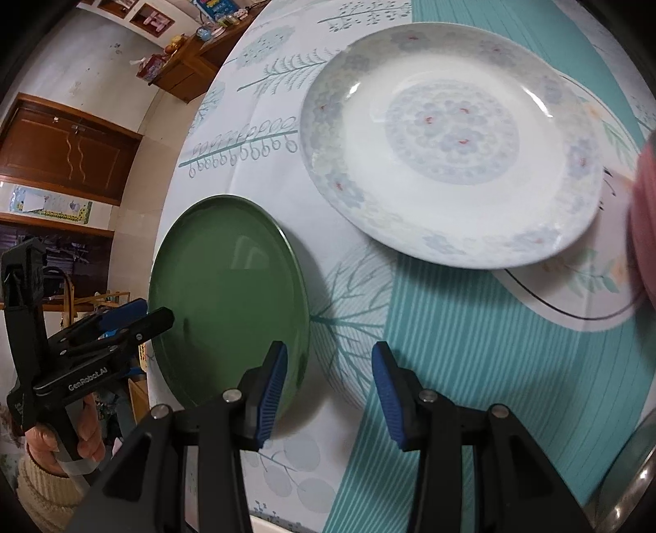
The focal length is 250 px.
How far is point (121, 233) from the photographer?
74.04 inches

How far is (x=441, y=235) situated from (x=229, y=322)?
139mm

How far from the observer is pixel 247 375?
0.293 feet

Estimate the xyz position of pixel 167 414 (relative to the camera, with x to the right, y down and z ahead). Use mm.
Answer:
(-54, 44, 62)

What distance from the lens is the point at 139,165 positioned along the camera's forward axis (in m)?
1.857

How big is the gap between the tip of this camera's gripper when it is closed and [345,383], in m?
0.028

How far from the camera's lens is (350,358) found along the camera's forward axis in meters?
0.140

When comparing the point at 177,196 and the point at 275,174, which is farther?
the point at 177,196

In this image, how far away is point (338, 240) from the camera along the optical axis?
147 millimetres

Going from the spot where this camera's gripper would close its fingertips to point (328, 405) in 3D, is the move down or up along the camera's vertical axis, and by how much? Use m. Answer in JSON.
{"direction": "down", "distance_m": 0.041}

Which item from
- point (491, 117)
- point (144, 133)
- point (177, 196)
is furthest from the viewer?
point (144, 133)

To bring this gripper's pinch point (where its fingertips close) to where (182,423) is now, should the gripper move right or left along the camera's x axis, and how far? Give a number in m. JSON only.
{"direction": "left", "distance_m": 0.050}

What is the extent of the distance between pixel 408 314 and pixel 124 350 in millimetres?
170

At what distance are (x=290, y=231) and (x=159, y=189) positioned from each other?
205.8 centimetres

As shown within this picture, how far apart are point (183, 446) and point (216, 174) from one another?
0.691 ft

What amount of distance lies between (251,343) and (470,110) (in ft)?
0.684

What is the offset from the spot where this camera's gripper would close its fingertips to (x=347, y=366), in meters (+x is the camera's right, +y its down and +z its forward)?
(0.010, 0.013, 0.011)

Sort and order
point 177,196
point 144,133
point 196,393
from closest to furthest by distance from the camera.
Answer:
point 196,393 → point 177,196 → point 144,133

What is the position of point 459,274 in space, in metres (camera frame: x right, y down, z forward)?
(0.068, -0.004, 0.119)

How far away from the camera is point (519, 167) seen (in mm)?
104

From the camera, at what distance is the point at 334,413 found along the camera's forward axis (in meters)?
0.142

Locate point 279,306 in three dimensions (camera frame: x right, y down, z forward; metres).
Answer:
(-0.029, 0.014, 0.144)

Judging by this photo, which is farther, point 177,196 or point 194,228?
point 177,196

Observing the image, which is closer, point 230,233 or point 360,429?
point 360,429

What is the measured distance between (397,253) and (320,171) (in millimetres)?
60

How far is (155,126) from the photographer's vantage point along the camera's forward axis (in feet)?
5.947

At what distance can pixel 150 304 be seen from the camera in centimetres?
18.0
